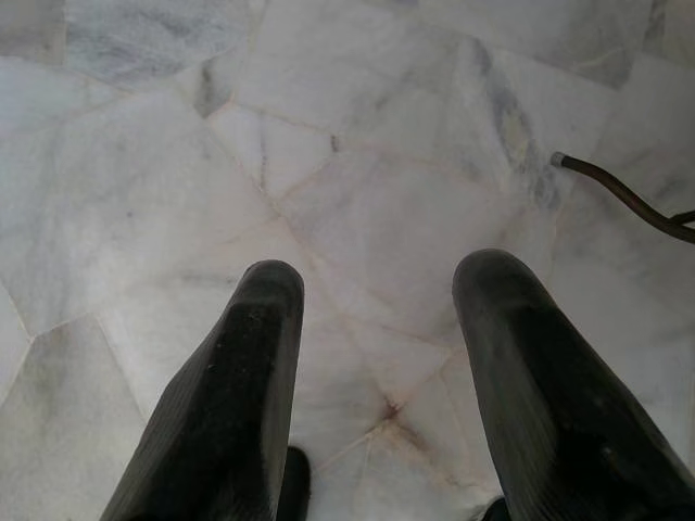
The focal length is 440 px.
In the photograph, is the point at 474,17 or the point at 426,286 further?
the point at 474,17

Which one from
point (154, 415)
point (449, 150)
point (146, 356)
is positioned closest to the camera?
point (154, 415)

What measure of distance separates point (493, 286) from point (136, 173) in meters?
0.718

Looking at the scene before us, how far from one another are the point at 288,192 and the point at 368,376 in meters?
0.313

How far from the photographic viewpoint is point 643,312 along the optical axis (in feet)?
2.649

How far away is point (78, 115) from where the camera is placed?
69.8cm

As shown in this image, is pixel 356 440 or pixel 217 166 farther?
pixel 217 166

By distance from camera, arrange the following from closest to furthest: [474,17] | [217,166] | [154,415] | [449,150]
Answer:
1. [154,415]
2. [217,166]
3. [449,150]
4. [474,17]

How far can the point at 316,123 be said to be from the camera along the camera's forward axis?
0.753 m

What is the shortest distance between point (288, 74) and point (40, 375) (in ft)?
1.977

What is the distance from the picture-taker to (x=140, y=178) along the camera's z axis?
0.686m

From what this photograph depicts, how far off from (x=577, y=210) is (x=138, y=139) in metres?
0.762

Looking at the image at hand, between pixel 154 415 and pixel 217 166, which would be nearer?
pixel 154 415

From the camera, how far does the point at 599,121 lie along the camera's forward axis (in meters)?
0.854

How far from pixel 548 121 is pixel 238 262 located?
2.062ft

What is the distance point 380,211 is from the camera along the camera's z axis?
72.9 centimetres

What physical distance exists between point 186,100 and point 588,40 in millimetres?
792

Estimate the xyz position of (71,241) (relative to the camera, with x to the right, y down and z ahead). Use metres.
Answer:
(-0.417, -0.026, 0.652)

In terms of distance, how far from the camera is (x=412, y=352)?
0.679m

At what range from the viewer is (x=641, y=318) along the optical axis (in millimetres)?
806

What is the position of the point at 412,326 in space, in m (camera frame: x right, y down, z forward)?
(0.093, 0.104, 0.689)

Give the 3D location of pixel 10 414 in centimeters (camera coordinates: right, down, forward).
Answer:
(-46.1, 20.9, 59.4)

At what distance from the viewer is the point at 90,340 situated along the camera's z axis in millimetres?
625
